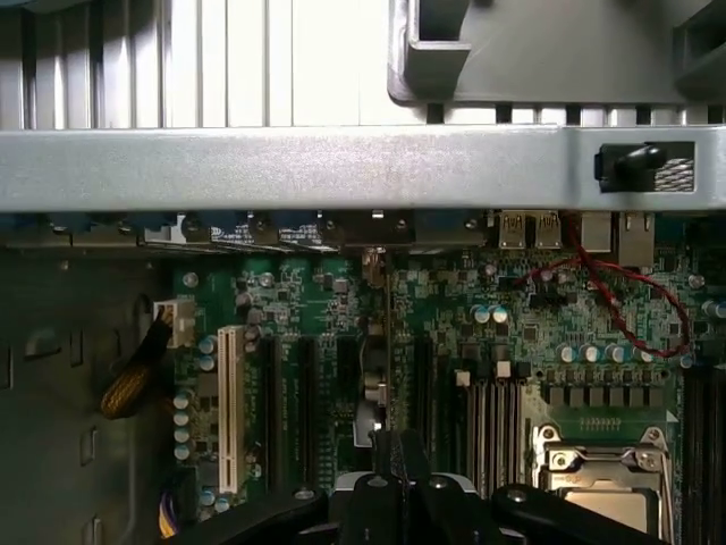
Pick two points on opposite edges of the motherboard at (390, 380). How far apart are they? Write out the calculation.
Physical size ≈ 27.6 cm
Opposite edges: (174, 377), (687, 385)
Size in pixels = √((687 - 174)² + (385 - 377)²) = 513 px
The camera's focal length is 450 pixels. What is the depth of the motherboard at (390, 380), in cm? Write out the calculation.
Distance = focal length × physical size / size in pixels = 450 × 27.6 / 513 = 24.2 cm
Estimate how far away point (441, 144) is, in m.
0.09
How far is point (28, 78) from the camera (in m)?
0.26
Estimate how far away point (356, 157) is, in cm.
8.8
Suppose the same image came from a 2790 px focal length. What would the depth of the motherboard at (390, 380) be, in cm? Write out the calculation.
Distance = focal length × physical size / size in pixels = 2790 × 27.6 / 513 = 150.1 cm
